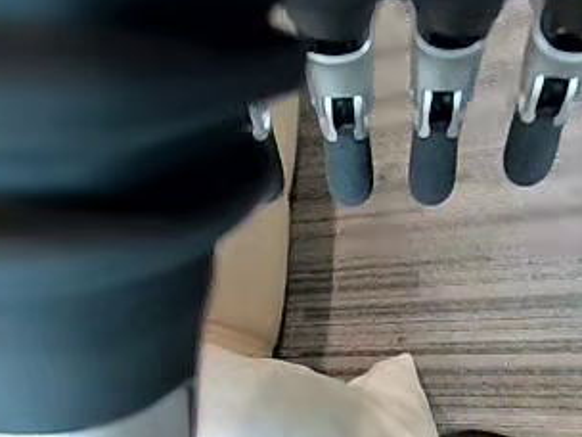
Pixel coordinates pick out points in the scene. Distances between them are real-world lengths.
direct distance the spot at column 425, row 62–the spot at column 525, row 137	42 mm.
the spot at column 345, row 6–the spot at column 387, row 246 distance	648 mm.
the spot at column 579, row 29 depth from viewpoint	117 mm.
